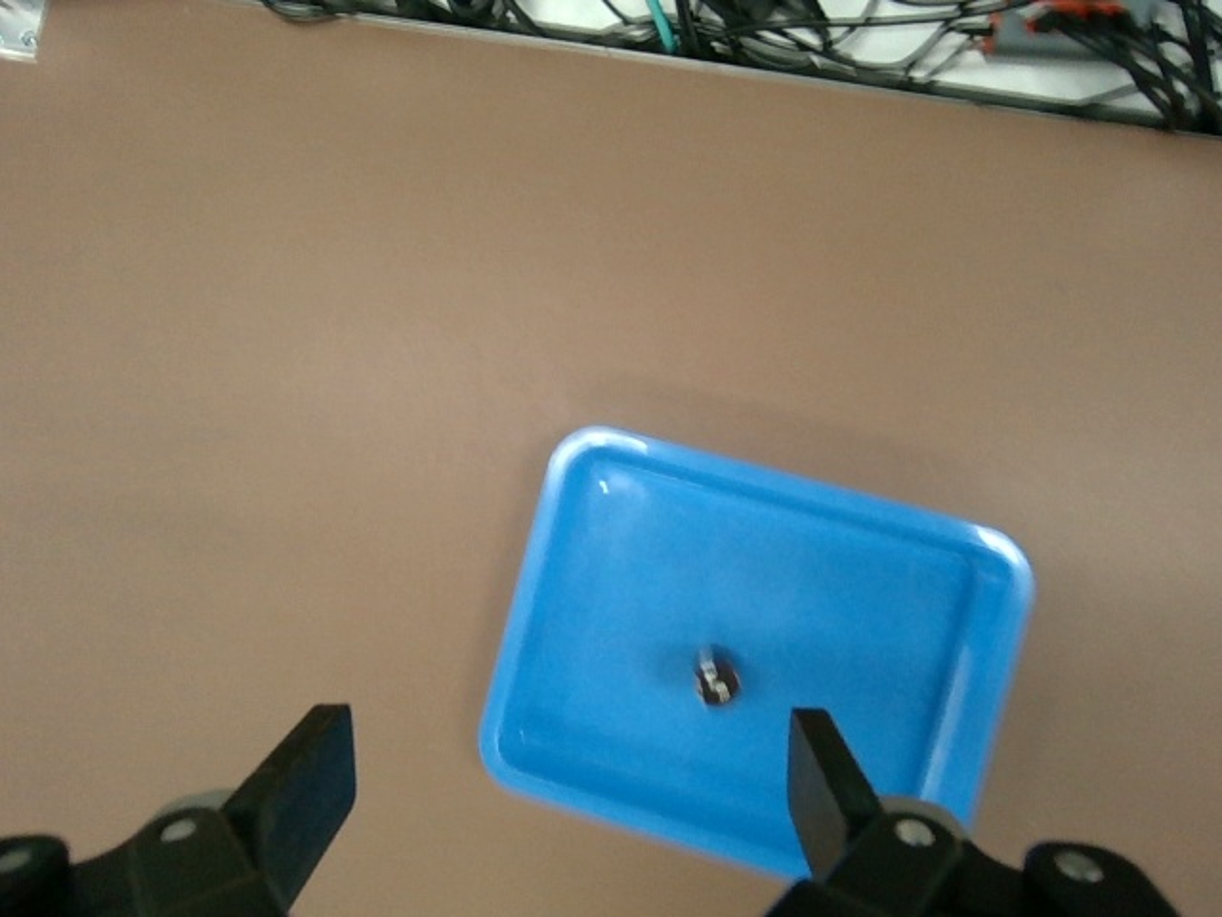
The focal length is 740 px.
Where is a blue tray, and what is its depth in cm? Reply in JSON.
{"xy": [573, 497], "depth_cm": 53.3}
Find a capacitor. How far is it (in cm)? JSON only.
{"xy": [716, 677], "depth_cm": 49.6}
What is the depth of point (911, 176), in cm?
52.8
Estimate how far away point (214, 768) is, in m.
0.569
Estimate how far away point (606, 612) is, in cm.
54.3
